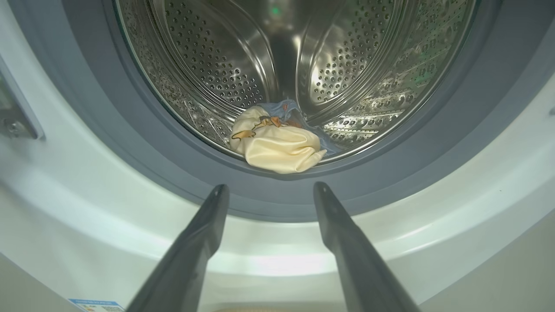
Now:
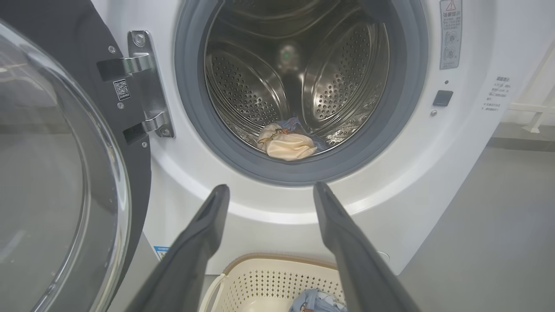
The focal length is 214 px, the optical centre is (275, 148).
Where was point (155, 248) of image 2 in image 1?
[72, 300]
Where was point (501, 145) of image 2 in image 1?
hidden
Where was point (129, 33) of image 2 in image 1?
out of view
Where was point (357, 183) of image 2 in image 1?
[398, 213]
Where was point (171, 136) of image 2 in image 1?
[33, 135]
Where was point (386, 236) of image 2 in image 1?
[421, 278]
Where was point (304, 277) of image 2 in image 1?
out of view
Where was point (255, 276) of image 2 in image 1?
out of view
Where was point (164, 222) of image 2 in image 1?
[69, 278]
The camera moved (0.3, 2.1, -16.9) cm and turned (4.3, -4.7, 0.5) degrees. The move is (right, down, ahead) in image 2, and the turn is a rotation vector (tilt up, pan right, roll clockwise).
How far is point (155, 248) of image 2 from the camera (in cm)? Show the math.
Match in image 1: (72, 300)
Lens distortion: too large to triangulate
Estimated depth ≈ 43.3 cm
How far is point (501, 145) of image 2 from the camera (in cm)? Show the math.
Match in image 1: hidden, so can't triangulate
Estimated depth ≈ 112.3 cm
